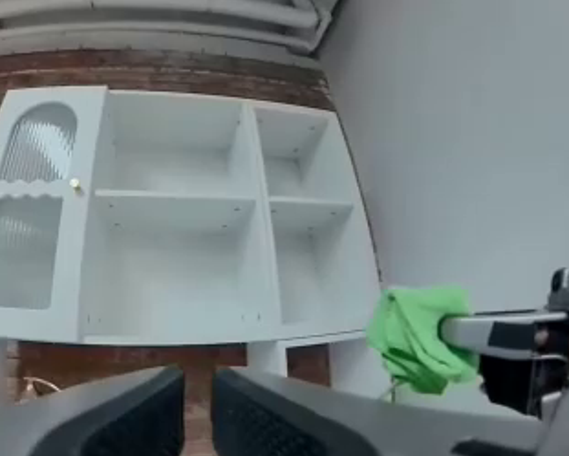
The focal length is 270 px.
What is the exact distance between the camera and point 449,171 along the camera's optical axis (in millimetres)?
922

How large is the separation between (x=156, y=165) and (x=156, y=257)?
0.309 meters

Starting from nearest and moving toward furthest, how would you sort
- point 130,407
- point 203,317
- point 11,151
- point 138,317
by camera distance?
1. point 130,407
2. point 11,151
3. point 138,317
4. point 203,317

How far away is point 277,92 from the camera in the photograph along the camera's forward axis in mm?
1314

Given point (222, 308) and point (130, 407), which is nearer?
point (130, 407)

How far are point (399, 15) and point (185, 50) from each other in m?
1.002

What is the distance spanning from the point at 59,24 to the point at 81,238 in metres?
1.201

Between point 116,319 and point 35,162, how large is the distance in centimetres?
47.5

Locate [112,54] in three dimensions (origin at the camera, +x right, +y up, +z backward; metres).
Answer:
(-0.773, 0.870, -1.027)

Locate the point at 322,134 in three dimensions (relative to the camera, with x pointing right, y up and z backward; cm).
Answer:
(13.7, 31.1, -93.7)

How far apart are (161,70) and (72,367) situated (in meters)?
1.276

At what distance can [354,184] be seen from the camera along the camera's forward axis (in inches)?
33.01

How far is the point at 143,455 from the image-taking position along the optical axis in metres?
0.067

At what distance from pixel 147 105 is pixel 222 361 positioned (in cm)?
80.6

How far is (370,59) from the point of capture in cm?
119.4

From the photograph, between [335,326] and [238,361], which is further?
[238,361]

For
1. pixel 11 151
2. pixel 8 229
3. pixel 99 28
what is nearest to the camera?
pixel 8 229

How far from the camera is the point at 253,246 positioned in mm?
689

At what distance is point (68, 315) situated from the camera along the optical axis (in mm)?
395

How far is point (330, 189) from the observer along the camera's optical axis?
2.983 ft

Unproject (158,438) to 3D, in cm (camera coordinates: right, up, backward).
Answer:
(-4.0, -7.6, -7.7)

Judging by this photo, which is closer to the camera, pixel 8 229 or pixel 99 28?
pixel 8 229

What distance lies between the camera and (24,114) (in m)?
0.471
